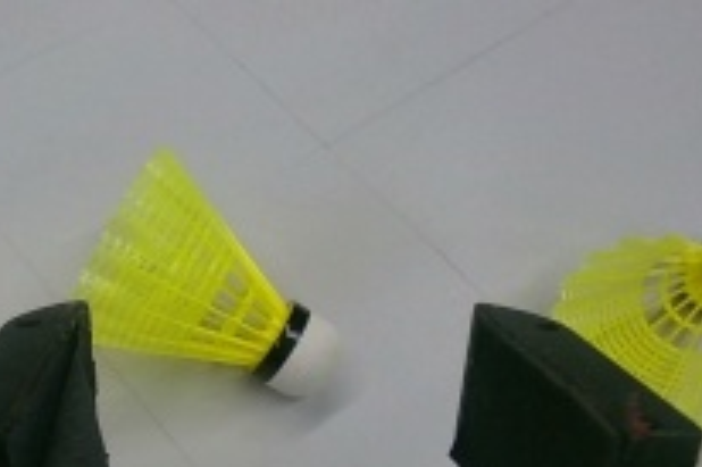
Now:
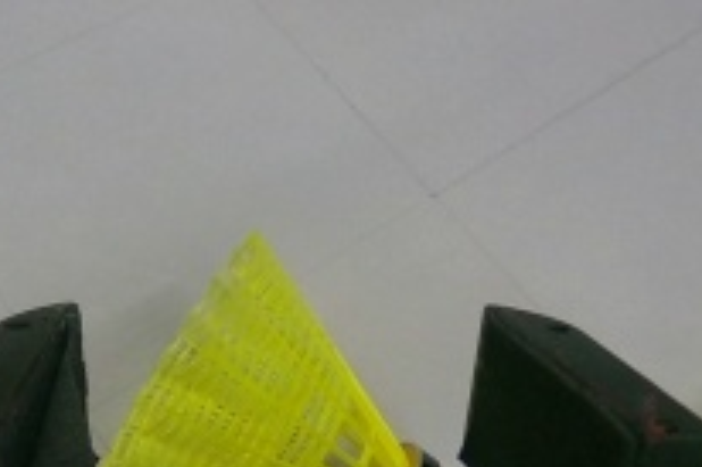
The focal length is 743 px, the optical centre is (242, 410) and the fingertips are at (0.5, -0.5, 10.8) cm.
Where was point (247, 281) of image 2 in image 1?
[161, 177]
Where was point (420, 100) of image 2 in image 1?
[316, 79]
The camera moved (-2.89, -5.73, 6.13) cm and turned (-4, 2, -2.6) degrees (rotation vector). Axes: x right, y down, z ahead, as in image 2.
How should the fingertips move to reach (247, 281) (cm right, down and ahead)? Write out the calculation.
Match in image 1: (161, 177)
Lens distortion: small
With the camera's turn undone = (161, 177) rotated by (4, -2, 2.6) degrees = (144, 113)
Disparity in y = 113 − 281 = -168 px
Pixels from centre = 113 − 410 = -297 px
Depth = (focal length × move down − pixels from centre × move ahead) ÷ disparity = (743 × (-5.73) − (-297) × 6.13) ÷ (-168) = (-4257.39 − (-1820.61)) ÷ (-168) = -2436.78 ÷ (-168) = 14.5 cm
Right of the camera = (x − centre x) × depth ÷ focal length = (247 − 242) × 14.5 ÷ 743 = 0.1 cm
Down from the camera = (y − centre y) × depth ÷ focal length = (281 − 410) × 14.5 ÷ 743 = -2.5 cm
Offset = (right, down, depth) − fingertips = (0.1, -2.5, 14.5) − (0.5, -0.5, 10.8) = (-0.4, -2.0, 3.7) cm
If I closed now, would that point be between the fingertips? no
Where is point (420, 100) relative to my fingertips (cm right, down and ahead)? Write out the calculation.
Match in image 1: (316, 79)
Lens distortion: small
With the camera's turn undone = (316, 79) rotated by (4, -2, 2.6) degrees = (309, 19)
Disparity in x = 309 − 420 = -111 px
Pixels from centre = 309 − 242 = 67 px
Depth = (focal length × move right − pixels from centre × move ahead) ÷ disparity = (743 × (-2.89) − 67 × 6.13) ÷ (-111) = (-2147.27 − 410.71) ÷ (-111) = -2557.98 ÷ (-111) = 23.0 cm
Right of the camera = (x − centre x) × depth ÷ focal length = (420 − 242) × 23.0 ÷ 743 = 5.5 cm
Down from the camera = (y − centre y) × depth ÷ focal length = (100 − 410) × 23.0 ÷ 743 = -9.6 cm
Offset = (right, down, depth) − fingertips = (5.5, -9.6, 23.0) − (0.5, -0.5, 10.8) = (5.0, -9.1, 12.2) cm
If I closed now, would that point be between the fingertips? no
